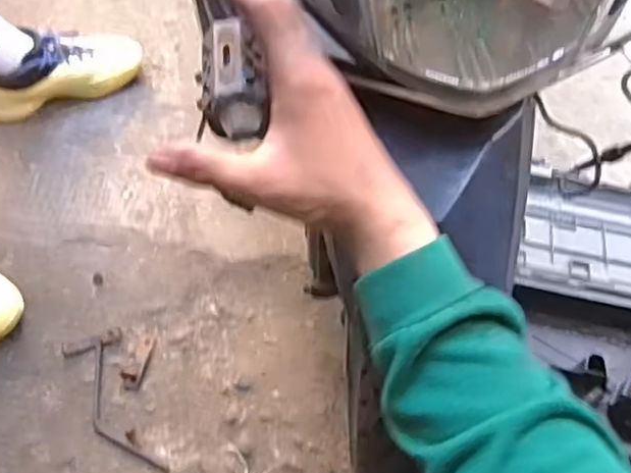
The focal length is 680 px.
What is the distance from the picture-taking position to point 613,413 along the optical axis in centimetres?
91.4

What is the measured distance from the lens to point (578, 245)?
105.4 centimetres

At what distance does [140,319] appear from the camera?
3.225ft

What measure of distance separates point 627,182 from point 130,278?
0.820 metres

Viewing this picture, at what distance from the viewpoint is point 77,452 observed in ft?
2.930

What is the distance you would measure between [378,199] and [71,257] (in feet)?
2.595

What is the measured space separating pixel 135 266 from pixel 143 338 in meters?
0.119

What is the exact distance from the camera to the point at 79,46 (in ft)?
3.755

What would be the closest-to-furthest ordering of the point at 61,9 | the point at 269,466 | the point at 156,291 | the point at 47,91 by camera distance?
the point at 269,466, the point at 156,291, the point at 47,91, the point at 61,9

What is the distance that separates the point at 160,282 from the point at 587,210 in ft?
2.244

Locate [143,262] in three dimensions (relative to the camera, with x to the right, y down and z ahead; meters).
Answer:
(-0.262, 0.039, 1.030)

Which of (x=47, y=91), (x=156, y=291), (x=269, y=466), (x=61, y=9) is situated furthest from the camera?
(x=61, y=9)

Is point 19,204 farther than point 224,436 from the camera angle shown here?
Yes

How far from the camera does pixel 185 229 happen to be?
1.049 meters

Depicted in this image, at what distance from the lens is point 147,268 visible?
1.026 m

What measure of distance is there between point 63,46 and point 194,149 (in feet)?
2.981

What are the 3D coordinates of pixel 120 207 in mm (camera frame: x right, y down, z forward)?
(-312, -47, 1086)

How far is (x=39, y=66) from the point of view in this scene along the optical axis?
43.97 inches

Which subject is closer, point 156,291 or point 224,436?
point 224,436

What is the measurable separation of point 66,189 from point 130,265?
0.621 feet

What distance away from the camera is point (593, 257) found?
3.417 feet

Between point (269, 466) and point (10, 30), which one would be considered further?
point (10, 30)

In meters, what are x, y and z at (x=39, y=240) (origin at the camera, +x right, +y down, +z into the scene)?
(-0.425, 0.005, 1.042)
